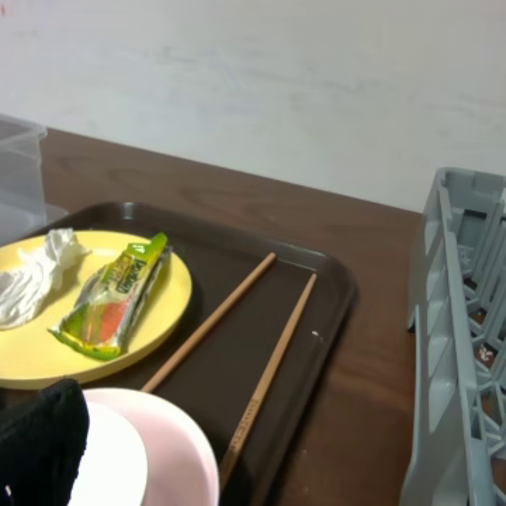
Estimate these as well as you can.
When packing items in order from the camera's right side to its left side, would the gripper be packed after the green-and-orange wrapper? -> no
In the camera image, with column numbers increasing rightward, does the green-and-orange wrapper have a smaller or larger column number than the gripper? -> smaller
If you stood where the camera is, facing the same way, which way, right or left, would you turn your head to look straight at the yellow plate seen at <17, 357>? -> left
